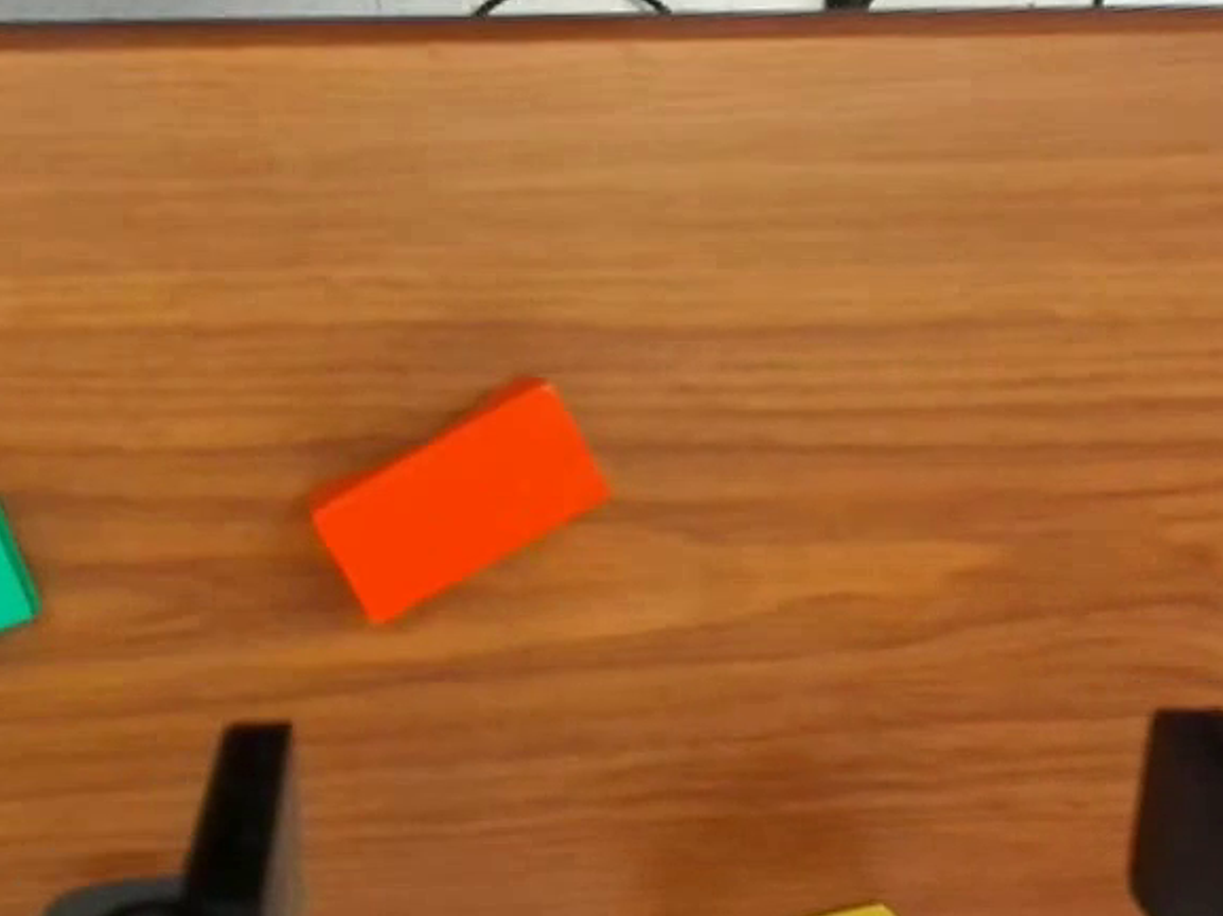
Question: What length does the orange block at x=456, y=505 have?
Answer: 6.0 cm

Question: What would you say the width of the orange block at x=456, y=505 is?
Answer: 3.0 cm

